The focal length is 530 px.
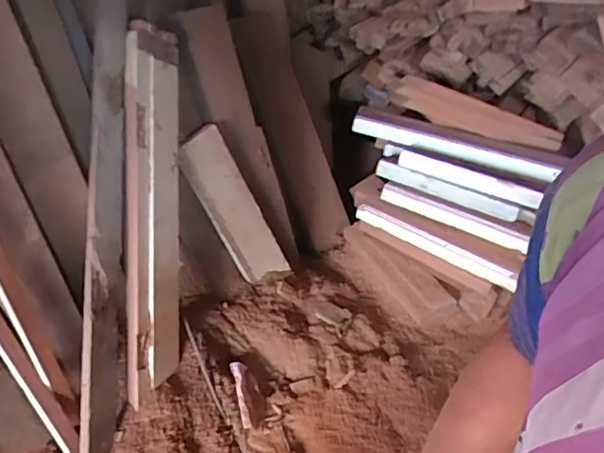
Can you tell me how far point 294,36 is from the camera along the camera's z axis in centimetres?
168.7

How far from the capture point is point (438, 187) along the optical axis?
1.578 m

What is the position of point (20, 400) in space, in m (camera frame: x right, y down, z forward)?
(-0.559, 0.345, 1.059)

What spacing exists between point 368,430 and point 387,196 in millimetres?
645

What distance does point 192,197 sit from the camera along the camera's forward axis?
135.1 centimetres

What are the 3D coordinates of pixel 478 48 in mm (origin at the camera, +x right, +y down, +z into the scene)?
(542, -547, 1633)

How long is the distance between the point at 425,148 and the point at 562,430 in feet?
4.839

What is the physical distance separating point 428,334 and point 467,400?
3.775 ft

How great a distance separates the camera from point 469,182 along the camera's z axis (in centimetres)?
157.6

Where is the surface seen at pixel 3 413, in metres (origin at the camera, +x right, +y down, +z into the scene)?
(-0.580, 0.363, 1.036)

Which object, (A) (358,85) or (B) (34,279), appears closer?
(B) (34,279)

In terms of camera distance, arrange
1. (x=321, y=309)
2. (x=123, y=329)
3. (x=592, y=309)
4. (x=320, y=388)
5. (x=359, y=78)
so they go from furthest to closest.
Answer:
1. (x=359, y=78)
2. (x=321, y=309)
3. (x=320, y=388)
4. (x=123, y=329)
5. (x=592, y=309)

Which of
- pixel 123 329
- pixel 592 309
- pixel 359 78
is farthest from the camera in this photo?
pixel 359 78

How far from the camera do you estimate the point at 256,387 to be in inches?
51.56

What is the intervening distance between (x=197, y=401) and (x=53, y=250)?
1.527 ft

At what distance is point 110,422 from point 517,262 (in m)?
1.091

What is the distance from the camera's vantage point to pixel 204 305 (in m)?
1.397

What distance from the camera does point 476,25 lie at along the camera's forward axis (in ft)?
5.148

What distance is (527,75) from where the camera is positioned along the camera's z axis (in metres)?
1.801

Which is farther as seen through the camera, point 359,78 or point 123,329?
point 359,78

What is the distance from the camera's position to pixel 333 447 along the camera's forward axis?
4.282ft

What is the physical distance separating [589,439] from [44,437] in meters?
1.127

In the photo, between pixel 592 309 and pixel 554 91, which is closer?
pixel 592 309
